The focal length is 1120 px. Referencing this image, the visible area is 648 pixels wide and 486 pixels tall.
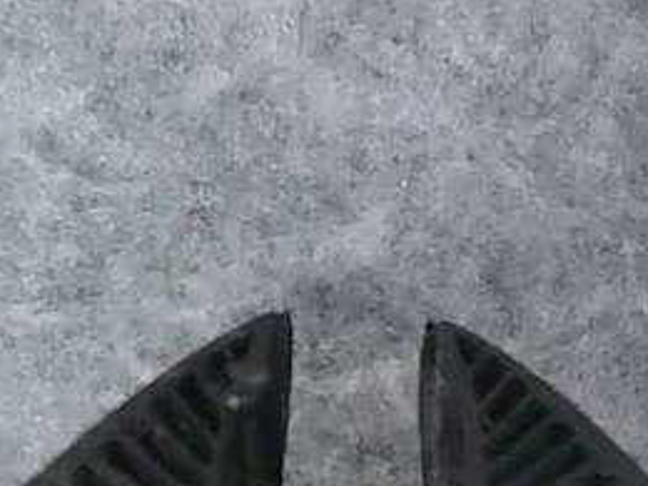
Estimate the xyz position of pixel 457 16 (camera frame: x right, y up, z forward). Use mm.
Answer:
(18, 30, 146)

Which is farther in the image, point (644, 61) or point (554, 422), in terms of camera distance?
point (644, 61)

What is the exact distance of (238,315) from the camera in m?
0.140

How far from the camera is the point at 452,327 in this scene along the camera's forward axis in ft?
0.431

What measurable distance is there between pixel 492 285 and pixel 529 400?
30 millimetres

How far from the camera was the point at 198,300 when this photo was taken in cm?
14.0

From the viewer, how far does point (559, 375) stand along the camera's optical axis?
143mm

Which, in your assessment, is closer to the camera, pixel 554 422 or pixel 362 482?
pixel 554 422

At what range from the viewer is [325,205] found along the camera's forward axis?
0.143 meters

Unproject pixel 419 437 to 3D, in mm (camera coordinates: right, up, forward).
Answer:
(12, -24, 140)

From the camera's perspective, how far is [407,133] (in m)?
0.144

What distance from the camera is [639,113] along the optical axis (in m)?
0.147

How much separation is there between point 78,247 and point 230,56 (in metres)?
0.030

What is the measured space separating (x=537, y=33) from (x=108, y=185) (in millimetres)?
59

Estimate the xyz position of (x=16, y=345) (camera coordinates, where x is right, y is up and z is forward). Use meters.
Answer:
(-0.036, -0.012, 0.138)

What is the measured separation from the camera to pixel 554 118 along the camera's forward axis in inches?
5.73

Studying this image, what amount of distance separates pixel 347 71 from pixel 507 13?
2.3cm

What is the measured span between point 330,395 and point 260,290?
0.051 ft

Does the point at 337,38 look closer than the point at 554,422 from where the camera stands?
No

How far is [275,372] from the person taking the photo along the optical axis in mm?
118

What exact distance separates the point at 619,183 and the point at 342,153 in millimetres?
37
